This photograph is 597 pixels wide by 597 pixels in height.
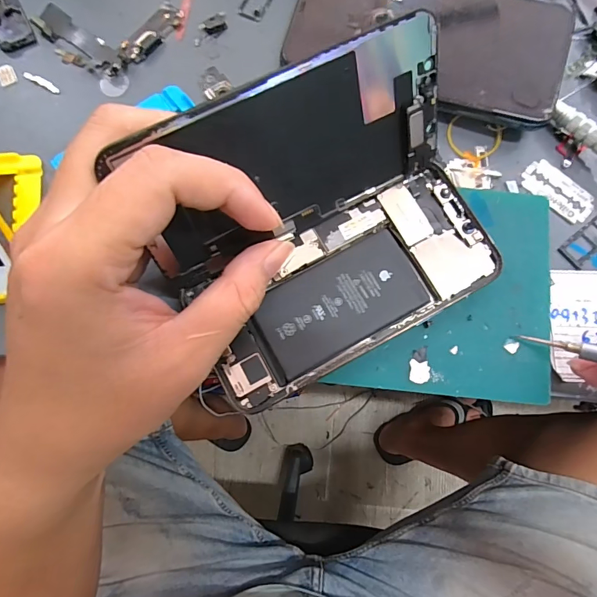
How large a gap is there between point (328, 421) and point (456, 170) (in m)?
0.755

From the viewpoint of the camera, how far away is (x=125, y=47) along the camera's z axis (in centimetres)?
23.4

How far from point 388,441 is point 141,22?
79.8 centimetres

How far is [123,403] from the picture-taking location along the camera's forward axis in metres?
0.142

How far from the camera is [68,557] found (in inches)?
8.06

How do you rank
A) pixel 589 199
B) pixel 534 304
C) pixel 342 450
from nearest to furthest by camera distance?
pixel 534 304, pixel 589 199, pixel 342 450

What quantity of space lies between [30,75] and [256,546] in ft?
1.552

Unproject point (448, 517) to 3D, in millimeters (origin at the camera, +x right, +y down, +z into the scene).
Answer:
(171, 250, 440)

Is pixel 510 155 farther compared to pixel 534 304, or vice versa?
pixel 510 155

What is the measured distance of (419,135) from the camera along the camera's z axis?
0.596 feet

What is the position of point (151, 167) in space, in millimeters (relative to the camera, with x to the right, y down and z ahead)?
(-47, -42, 127)

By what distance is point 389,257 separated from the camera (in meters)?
0.191

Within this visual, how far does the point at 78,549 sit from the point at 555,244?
31.0 centimetres

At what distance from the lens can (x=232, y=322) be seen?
0.533 ft

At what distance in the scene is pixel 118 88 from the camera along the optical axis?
0.769ft

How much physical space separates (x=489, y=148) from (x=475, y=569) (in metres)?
0.397

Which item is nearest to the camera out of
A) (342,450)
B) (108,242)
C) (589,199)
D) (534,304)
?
(108,242)

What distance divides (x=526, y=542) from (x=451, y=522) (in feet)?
0.244

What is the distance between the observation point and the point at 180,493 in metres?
0.431

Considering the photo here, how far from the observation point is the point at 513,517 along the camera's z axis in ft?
1.363

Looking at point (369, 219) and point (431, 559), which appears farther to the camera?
point (431, 559)

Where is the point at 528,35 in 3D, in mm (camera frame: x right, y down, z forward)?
(129, -148, 224)

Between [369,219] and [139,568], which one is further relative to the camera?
[139,568]
